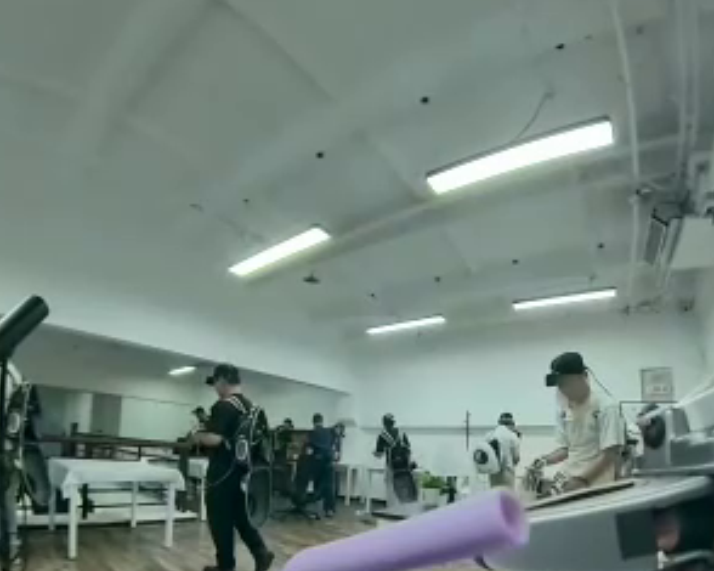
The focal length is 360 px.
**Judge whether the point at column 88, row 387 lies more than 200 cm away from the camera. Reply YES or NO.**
YES

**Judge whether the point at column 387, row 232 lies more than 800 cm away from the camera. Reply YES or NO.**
NO

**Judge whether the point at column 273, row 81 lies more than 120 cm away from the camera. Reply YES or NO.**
YES

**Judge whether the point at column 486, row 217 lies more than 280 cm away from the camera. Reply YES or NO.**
YES

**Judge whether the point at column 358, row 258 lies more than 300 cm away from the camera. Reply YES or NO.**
YES

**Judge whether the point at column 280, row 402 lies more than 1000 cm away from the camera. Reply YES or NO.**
NO

